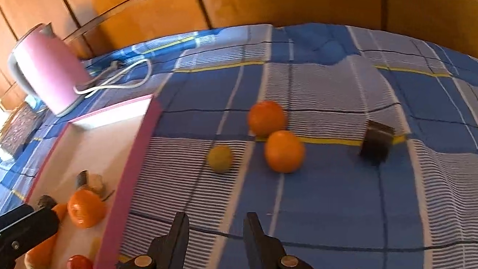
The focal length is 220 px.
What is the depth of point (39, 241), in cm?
9.9
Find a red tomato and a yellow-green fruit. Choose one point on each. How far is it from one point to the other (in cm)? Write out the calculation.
Red tomato: at (78, 261), depth: about 15.9 cm
Yellow-green fruit: at (219, 158), depth: about 20.7 cm
Gap in the image plane: about 15.8 cm
Depth gap = 20.7 - 15.9 = 4.8 cm
Straight-line distance = sqrt(gap in the image plane^2 + depth gap^2) = sqrt(15.8^2 + 4.8^2) = 16.5 cm
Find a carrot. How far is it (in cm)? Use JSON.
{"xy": [39, 257], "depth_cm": 17.4}
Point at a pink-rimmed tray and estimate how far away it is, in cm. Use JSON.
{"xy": [106, 142], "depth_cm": 30.5}
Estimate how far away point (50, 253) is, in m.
0.19
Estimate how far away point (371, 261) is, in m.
0.12
